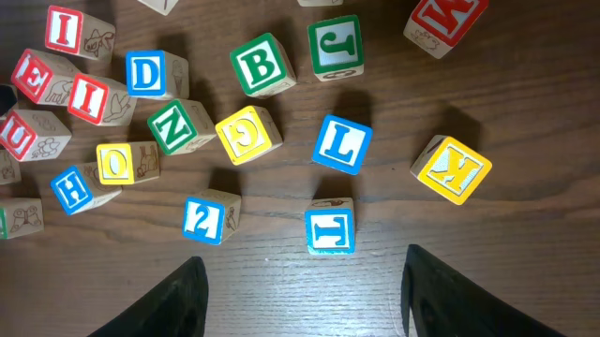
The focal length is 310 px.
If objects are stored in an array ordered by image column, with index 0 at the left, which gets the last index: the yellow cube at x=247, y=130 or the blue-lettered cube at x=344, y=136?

The blue-lettered cube.

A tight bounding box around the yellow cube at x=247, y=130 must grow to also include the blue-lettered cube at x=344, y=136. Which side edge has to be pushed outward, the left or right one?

Right.

